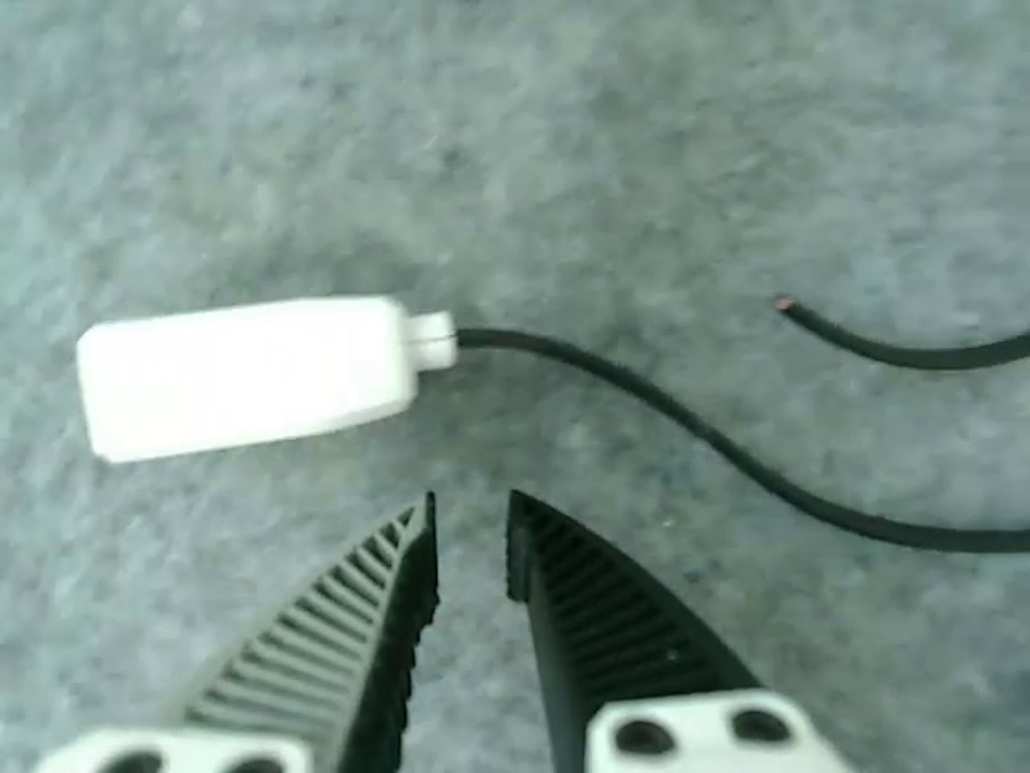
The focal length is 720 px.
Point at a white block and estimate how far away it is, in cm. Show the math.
Position in the image: (242, 374)
Edges: (82, 397), (457, 350)
Apparent size = √((457 - 82)² + (397 - 350)²) = 378 px
Actual size ≈ 5.9 cm
Depth = focal length · actual size / apparent size = 720 · 5.9 / 378 = 11.2 cm
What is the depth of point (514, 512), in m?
0.120
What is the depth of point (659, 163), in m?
0.143
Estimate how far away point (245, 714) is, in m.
0.079
